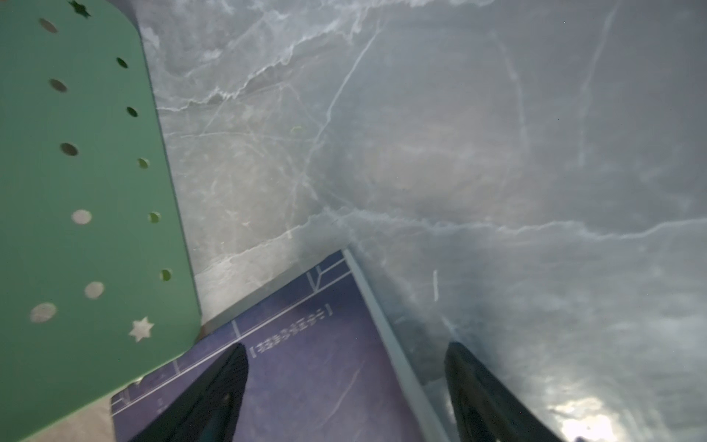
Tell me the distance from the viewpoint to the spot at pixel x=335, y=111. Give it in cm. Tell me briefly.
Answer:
Maybe 11.6cm.
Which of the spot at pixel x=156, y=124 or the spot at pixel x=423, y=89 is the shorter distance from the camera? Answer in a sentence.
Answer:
The spot at pixel x=423, y=89 is the nearer one.
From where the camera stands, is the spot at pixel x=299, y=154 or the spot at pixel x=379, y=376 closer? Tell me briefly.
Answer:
The spot at pixel x=379, y=376, by the look of it.
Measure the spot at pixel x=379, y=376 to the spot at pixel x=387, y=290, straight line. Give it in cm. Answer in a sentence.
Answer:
They're about 3.0cm apart.
